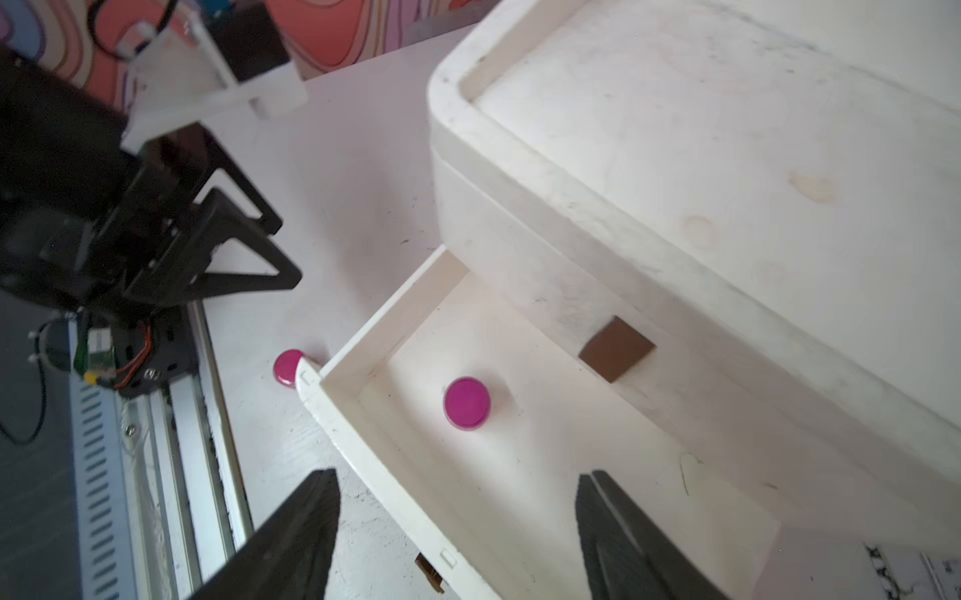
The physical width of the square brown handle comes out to 24 millimeters.
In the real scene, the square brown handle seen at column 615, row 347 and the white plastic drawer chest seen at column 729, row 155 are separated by 97 millimeters, point to point.
